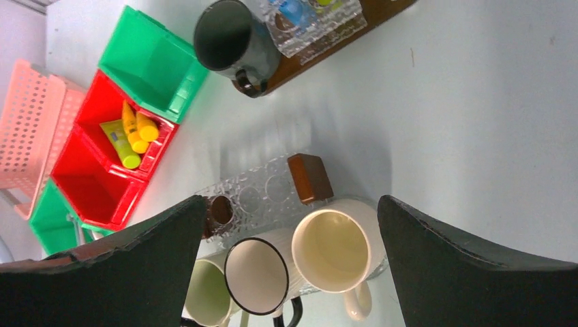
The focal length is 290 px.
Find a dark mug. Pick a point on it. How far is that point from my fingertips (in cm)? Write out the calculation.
Where the fingertips would meet: at (290, 198), depth ≈ 14.9 cm
Dark mug: at (245, 51), depth ≈ 34.2 cm
Forward = object depth − fingertip depth = 34.2 − 14.9 = 19.3 cm
Right of the fingertips ≈ -5.3 cm
Down from the fingertips ≈ -15.0 cm
Straight-line distance = √(forward² + right² + down²) = √(19.3² + (-5.3)² + (-15.0)²) = 25.0 cm
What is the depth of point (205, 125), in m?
0.51
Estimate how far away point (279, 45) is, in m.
0.34
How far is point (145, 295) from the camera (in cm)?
8.8
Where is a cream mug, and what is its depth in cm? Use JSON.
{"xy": [338, 248], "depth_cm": 39.7}
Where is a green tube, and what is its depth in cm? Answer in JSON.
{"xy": [113, 129], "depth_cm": 54.7}
